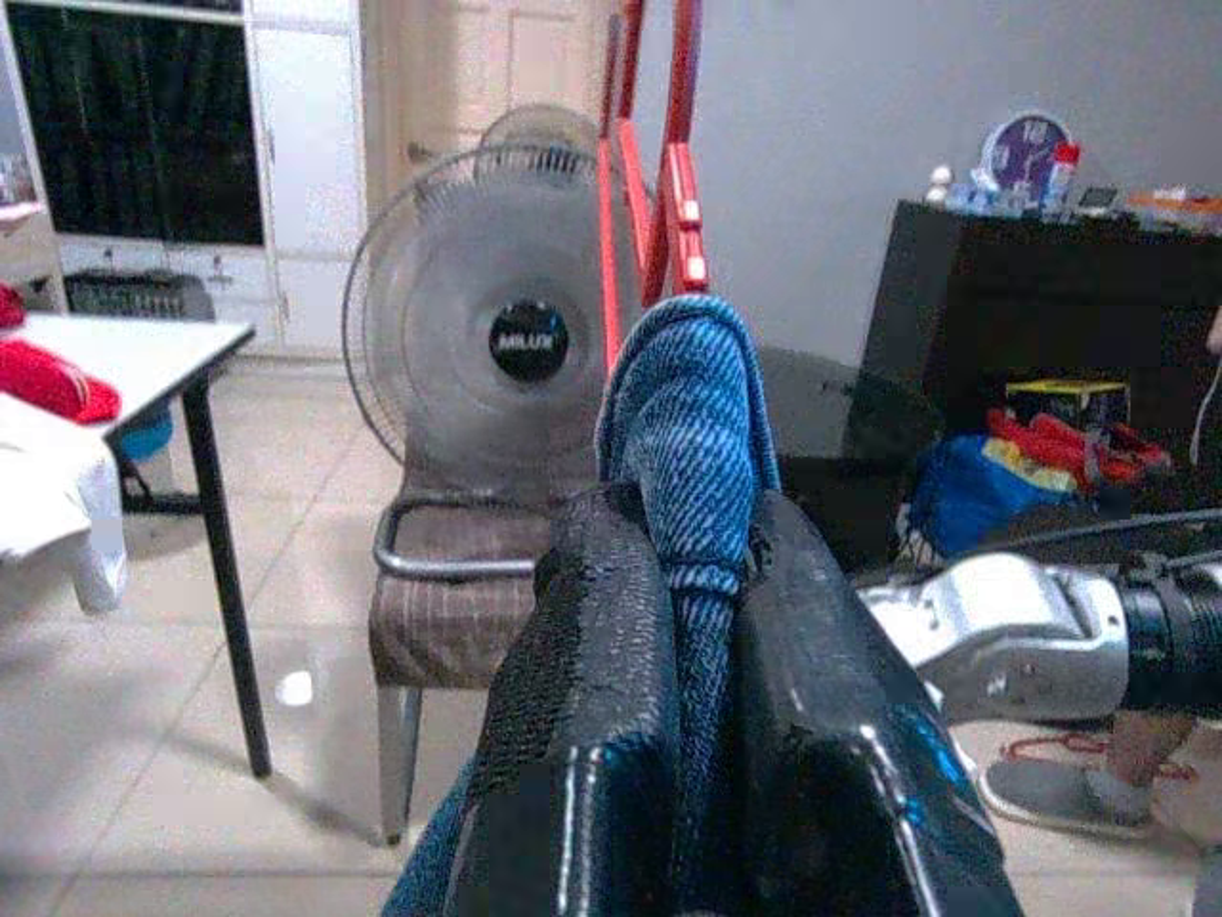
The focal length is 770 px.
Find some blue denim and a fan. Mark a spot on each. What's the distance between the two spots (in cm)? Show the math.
Blue denim: pixel (684, 434), depth ~ 7.9 cm
Fan: pixel (472, 297), depth ~ 91.2 cm
Offset in the image plane ~ 25.8 cm
Depth offset = 91.2 - 7.9 = 83.3 cm
Total distance = sqrt(offset in the image plane**2 + depth offset**2) = sqrt(25.8**2 + 83.3**2) = 87.2 cm
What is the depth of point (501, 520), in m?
1.131
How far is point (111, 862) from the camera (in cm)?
101.0
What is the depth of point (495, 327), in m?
0.915
